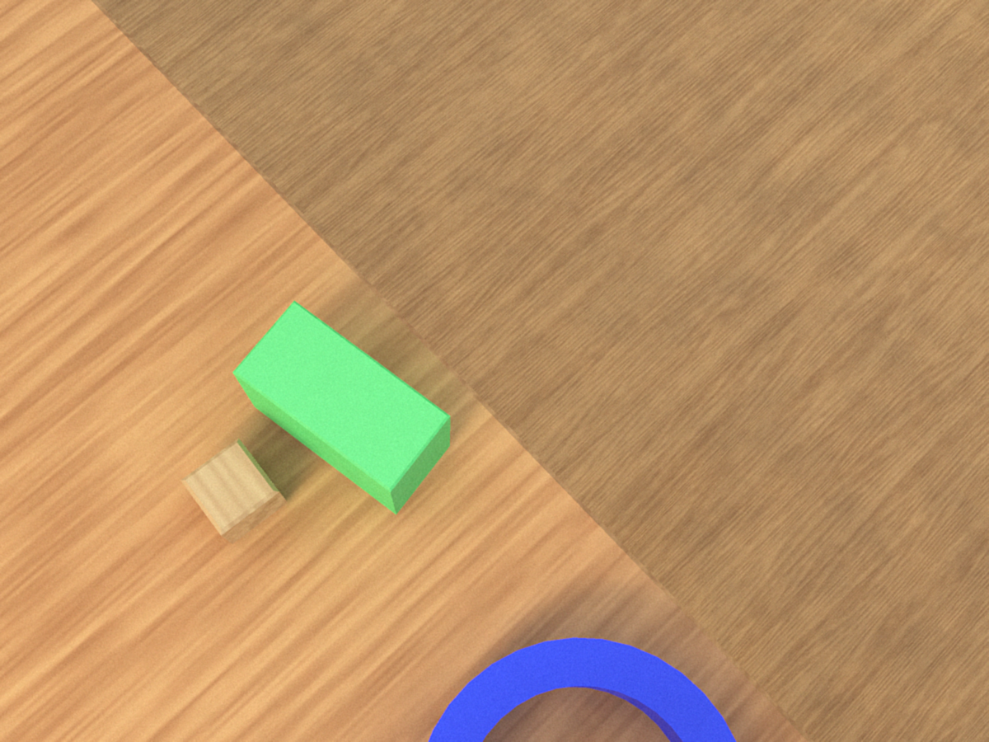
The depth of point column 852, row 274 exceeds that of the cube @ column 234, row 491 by 74 centimetres.
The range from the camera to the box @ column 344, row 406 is 36 centimetres.
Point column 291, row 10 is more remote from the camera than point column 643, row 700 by 81 centimetres.
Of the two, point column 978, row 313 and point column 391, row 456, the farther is point column 978, row 313.
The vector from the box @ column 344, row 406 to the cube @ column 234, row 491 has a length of 5 centimetres.
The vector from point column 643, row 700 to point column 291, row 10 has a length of 97 centimetres.
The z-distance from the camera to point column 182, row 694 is 38 centimetres.
